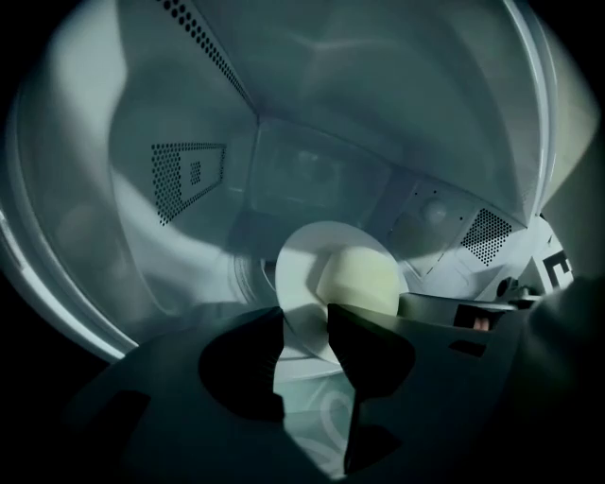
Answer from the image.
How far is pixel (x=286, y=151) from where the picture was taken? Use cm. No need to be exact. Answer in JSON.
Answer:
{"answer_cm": 21}
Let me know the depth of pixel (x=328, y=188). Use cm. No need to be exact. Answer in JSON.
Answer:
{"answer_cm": 26}
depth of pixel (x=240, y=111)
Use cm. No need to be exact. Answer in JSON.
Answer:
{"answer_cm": 13}
